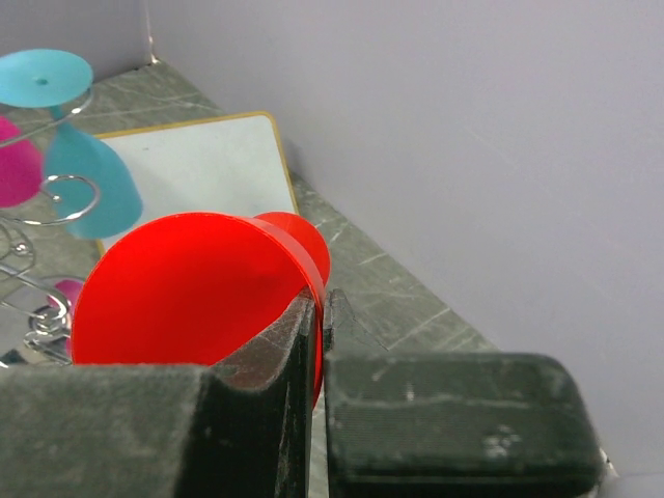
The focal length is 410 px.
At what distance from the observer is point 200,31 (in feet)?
2.412

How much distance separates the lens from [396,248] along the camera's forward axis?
730 millimetres

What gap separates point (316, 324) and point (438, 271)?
616 millimetres

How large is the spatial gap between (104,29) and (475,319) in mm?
862

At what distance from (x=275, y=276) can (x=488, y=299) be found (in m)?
0.557

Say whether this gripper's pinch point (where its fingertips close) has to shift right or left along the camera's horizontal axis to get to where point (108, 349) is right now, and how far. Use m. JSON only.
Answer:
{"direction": "left", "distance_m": 0.077}

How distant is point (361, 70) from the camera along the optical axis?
1.865 ft

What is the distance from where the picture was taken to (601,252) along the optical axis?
0.486 metres

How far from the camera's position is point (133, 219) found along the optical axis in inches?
17.69

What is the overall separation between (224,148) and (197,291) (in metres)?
0.506

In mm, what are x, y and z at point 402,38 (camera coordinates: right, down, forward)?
(77, -257, 503)

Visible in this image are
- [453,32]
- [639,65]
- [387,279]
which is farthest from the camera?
[387,279]

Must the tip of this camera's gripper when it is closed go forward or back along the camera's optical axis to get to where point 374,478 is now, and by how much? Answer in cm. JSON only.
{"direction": "back", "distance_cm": 11.6}

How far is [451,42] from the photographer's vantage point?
0.466 meters

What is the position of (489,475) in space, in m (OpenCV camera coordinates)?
(0.011, 0.017, 0.030)

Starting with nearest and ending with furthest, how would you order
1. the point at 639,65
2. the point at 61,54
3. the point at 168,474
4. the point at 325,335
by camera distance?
the point at 168,474 < the point at 325,335 < the point at 61,54 < the point at 639,65

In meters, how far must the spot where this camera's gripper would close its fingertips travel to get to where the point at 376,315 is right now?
0.541

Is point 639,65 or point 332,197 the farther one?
point 332,197

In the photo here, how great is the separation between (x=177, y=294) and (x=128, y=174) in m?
0.322

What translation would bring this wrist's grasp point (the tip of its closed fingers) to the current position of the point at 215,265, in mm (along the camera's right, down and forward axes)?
(-47, -9, 16)

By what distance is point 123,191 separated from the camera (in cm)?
41.9

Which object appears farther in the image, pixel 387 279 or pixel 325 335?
pixel 387 279

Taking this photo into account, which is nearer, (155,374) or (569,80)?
(155,374)

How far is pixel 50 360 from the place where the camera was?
49.7 centimetres

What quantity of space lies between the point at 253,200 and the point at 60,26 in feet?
1.513

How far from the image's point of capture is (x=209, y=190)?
2.030 feet

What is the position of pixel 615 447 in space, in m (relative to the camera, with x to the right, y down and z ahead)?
(0.448, 0.327, 0.655)
